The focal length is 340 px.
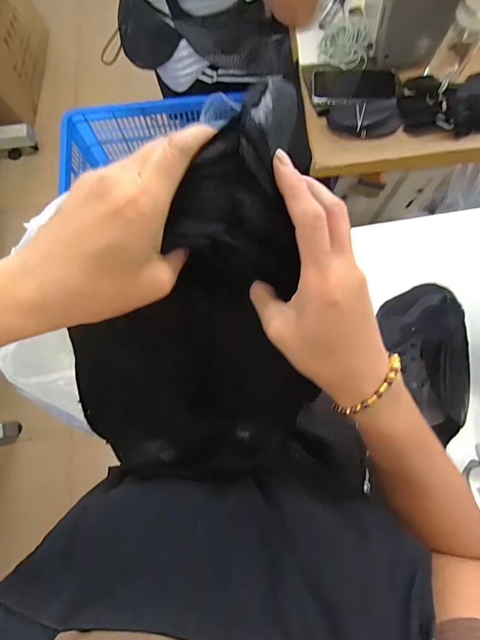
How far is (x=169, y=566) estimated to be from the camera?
18.9 centimetres

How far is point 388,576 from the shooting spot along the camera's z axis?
0.21 meters

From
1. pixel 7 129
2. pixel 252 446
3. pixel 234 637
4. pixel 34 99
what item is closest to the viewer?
pixel 234 637

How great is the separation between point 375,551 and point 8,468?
1393mm

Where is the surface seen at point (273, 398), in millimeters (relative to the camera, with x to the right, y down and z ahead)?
(31, 73, 318)

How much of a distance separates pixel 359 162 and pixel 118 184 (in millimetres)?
612

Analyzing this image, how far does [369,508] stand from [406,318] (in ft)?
1.11

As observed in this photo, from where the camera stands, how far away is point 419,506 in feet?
0.84

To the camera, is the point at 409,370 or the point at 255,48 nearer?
the point at 409,370

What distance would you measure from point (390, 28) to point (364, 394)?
2.446ft

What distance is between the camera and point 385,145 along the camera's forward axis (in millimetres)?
659

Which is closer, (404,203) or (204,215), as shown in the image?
(204,215)

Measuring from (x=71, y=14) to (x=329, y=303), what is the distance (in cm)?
221.3

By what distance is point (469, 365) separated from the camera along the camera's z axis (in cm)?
55.0

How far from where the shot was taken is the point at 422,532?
0.26m

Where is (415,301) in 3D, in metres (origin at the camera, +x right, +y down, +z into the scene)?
(0.274, -0.028, 0.532)

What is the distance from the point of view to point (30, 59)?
4.740 feet

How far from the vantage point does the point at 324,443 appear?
38.5 centimetres

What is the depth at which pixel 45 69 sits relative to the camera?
1.52 meters

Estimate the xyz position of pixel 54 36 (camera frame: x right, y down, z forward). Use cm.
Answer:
(-86.0, -131.3, 158.5)

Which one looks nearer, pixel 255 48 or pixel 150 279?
pixel 150 279

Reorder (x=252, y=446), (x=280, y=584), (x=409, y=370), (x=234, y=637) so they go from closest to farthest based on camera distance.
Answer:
(x=234, y=637) → (x=280, y=584) → (x=252, y=446) → (x=409, y=370)

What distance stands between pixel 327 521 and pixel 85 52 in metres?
2.12
